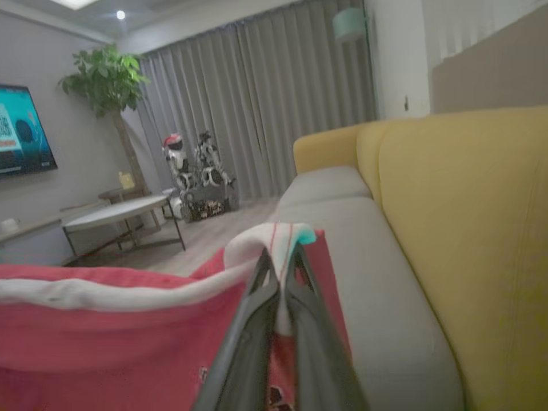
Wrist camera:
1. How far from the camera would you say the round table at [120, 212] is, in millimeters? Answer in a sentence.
Along the camera's viewing axis, the round table at [120, 212] is 2056 mm out.
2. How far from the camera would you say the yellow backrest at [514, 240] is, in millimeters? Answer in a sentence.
Along the camera's viewing axis, the yellow backrest at [514, 240] is 328 mm out.
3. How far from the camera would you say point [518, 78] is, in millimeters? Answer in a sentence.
Along the camera's viewing axis, point [518, 78] is 757 mm out.
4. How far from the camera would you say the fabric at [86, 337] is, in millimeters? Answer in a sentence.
Along the camera's viewing axis, the fabric at [86, 337] is 159 mm out.
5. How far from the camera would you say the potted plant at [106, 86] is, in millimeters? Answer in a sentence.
Along the camera's viewing axis, the potted plant at [106, 86] is 3000 mm out.
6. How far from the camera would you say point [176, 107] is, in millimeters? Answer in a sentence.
Along the camera's viewing axis, point [176, 107] is 3822 mm out.
